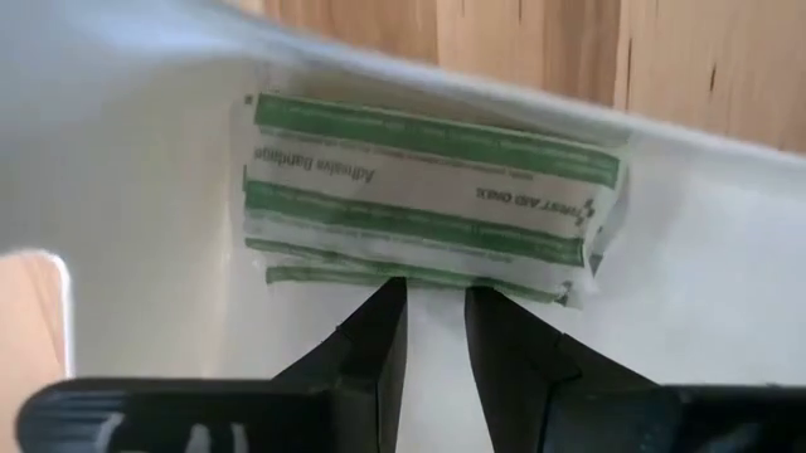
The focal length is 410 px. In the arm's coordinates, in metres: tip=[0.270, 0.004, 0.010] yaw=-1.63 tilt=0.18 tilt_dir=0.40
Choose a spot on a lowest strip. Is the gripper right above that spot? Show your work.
Lowest strip: at (416, 274)
Going straight down, the gripper lands at: (443, 290)
Error right in the picture ≈ -0.008 m
Error up in the picture ≈ 0.005 m
Picture right, in the arm's axes = (cos(yaw), sin(yaw)) = (cos(-1.63), sin(-1.63)) = (-0.059, -0.998)
Picture up, in the arm's axes = (-sin(yaw), cos(yaw)) = (0.998, -0.059)
Move = error right · picture right + error up · picture up = -0.008 · (-0.059, -0.998) + 0.005 · (0.998, -0.059) = (0.005, 0.008) m
Target = tip + move = (0.270, 0.004) + (0.005, 0.008) = (0.275, 0.012) m
Length of the move = √(0.005² + 0.008²) = 0.009 m
Lined up (within 0.02 m)? 0.009 < 0.02, so yes
